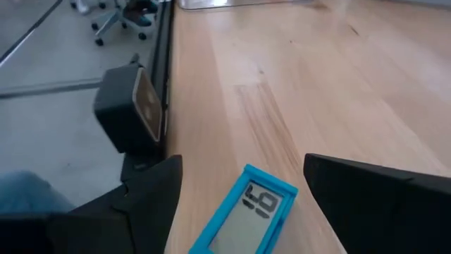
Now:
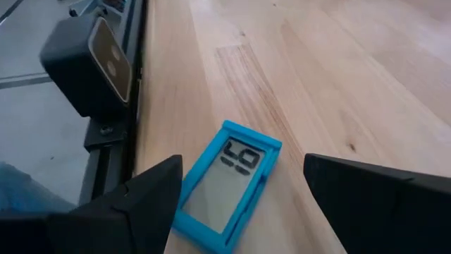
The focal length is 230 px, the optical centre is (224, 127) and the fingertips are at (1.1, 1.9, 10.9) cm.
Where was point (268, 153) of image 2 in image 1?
[286, 198]
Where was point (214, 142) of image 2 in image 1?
[237, 184]
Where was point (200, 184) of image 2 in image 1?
[225, 223]
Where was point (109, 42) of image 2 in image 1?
[147, 89]
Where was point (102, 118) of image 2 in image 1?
[135, 153]
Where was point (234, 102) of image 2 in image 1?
[253, 141]
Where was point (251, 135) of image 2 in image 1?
[270, 179]
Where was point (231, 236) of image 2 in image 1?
out of view
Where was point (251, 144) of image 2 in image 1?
[270, 188]
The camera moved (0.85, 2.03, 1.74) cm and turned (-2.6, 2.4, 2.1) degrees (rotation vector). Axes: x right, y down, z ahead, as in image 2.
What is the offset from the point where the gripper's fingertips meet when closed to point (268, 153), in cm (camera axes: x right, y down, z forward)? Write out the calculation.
Match in image 1: (286, 198)
Lens distortion: small
Without the rotation = (286, 198) rotated by (2.6, -2.4, -2.1) degrees = (277, 184)
Disparity in y = 184 - 153 = 31 px
Pixels from centre = 184 - 127 = 57 px
Depth = (focal length × move down - pixels from centre × move ahead) / disparity = (230 × 2.03 - 57 × 1.74) / 31 = (466.9 - 99.18) / 31 = 367.72 / 31 = 11.9 cm
Right of the camera = (x - centre x) × depth / focal length = (268 - 224) × 11.9 / 230 = 2.3 cm
Down from the camera = (y - centre y) × depth / focal length = (153 - 127) × 11.9 / 230 = 1.3 cm
From the fingertips = (right, down, depth) - fingertips = (2.3, 1.3, 11.9) - (1.1, 1.9, 10.9) = (1.2, -0.6, 1.0) cm
Is that point where the fingertips would close? maybe
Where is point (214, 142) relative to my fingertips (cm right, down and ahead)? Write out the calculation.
Match in image 1: (237, 184)
Lens distortion: small
Without the rotation = (237, 184) rotated by (2.6, -2.4, -2.1) degrees = (229, 173)
Disparity in y = 173 - 142 = 31 px
Pixels from centre = 173 - 127 = 46 px
Depth = (focal length × move down - pixels from centre × move ahead) / disparity = (230 × 2.03 - 46 × 1.74) / 31 = (466.9 - 80.04) / 31 = 386.86 / 31 = 12.5 cm
Right of the camera = (x - centre x) × depth / focal length = (214 - 224) × 12.5 / 230 = -0.5 cm
Down from the camera = (y - centre y) × depth / focal length = (142 - 127) × 12.5 / 230 = 0.8 cm
From the fingertips = (right, down, depth) - fingertips = (-0.5, 0.8, 12.5) - (1.1, 1.9, 10.9) = (-1.6, -1.1, 1.6) cm
Is that point where the fingertips would close? no
